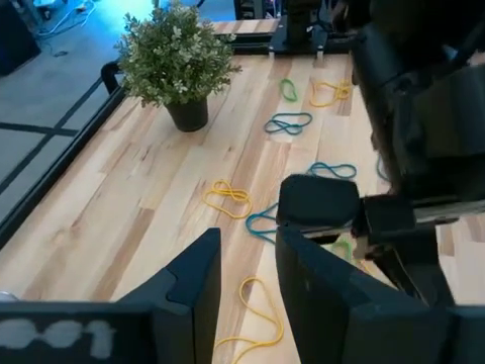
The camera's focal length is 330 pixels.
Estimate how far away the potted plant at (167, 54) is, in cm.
49.8
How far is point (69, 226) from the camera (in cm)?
51.9
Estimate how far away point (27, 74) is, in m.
2.941
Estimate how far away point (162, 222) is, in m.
0.492
